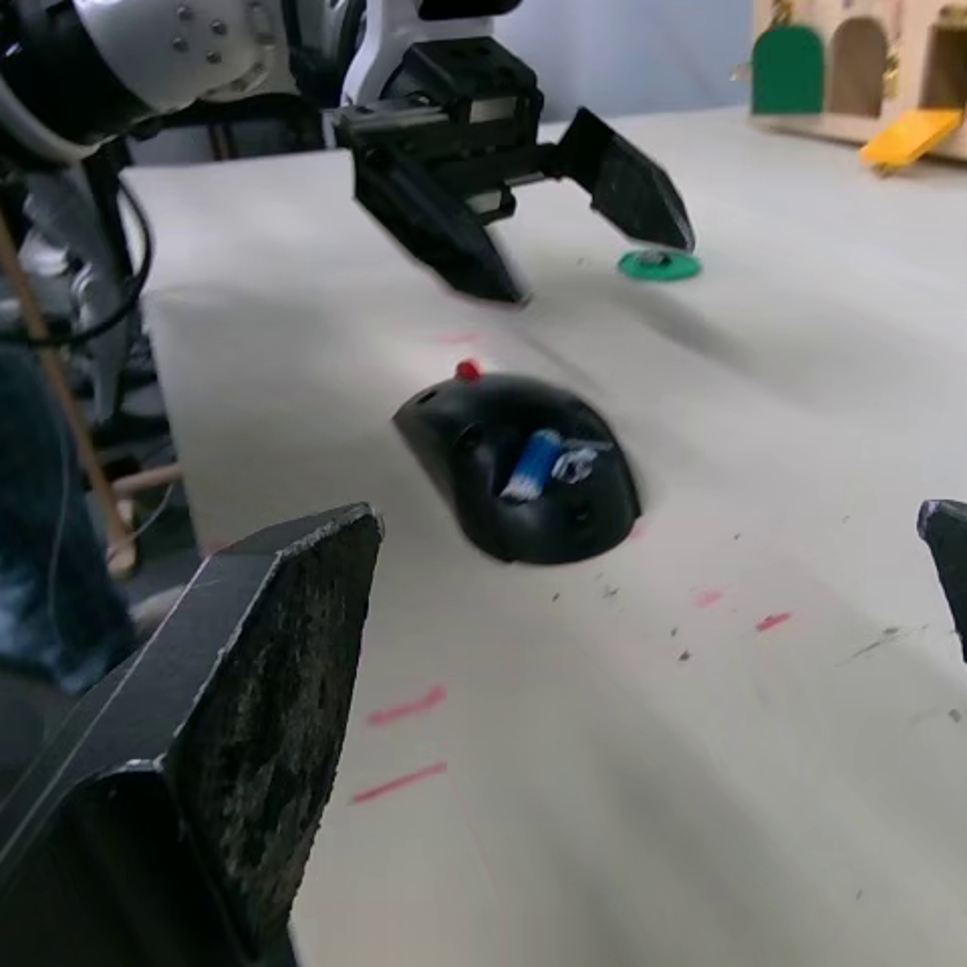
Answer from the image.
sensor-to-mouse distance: 10.5 in
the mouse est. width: 2.3 in
